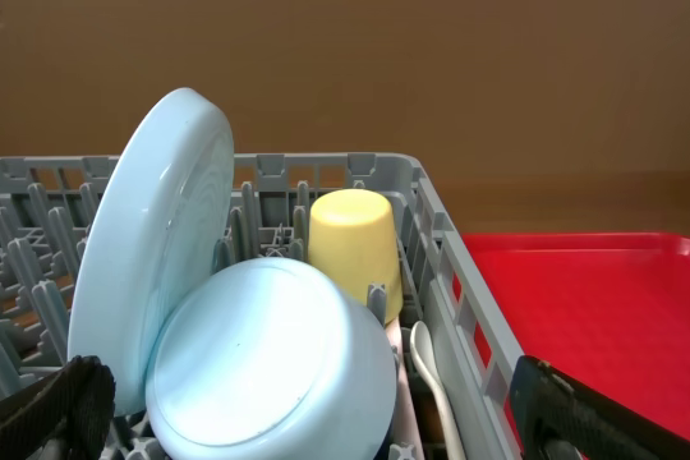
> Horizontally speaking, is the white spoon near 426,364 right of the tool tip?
Yes.
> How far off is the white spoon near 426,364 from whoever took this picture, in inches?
10.8
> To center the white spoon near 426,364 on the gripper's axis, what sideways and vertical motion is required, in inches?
3.0 to the right and 5.0 down
